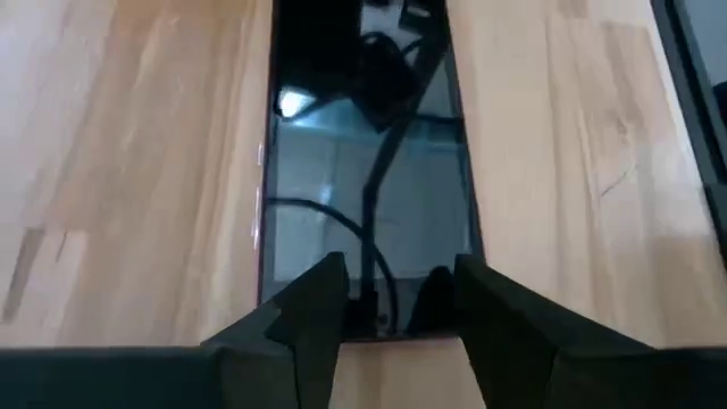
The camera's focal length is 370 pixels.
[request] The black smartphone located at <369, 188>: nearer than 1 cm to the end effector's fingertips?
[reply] no
